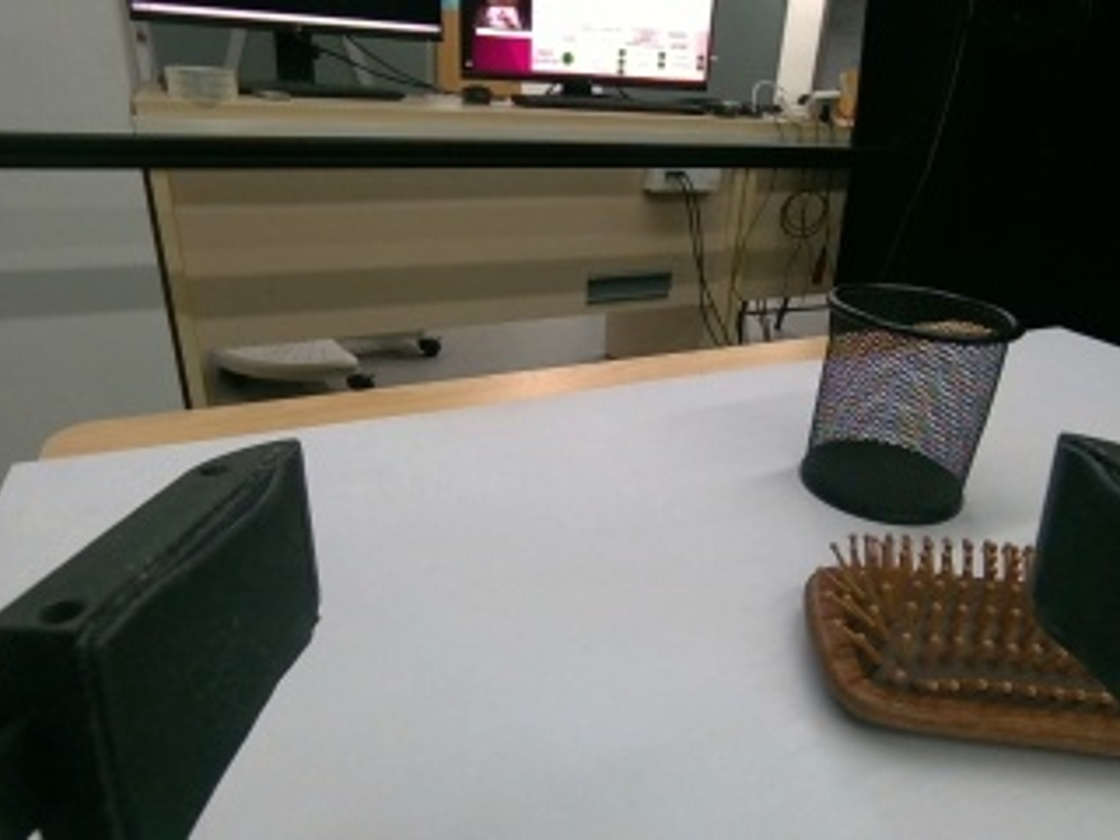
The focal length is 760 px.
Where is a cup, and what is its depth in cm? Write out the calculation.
Pixel: (918, 341)
Edges: (820, 388), (985, 421)
Size in the image = √((985 − 820)² + (421 − 388)²) = 168 px
Real size ≈ 7.6 cm
Distance from the camera = focal length × real size / size in the image = 760 × 7.6 / 168 = 34.4 cm
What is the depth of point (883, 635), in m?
0.260
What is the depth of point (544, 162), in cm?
116.6
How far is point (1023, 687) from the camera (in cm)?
24.3
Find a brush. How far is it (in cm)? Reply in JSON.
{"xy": [943, 663], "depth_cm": 24.9}
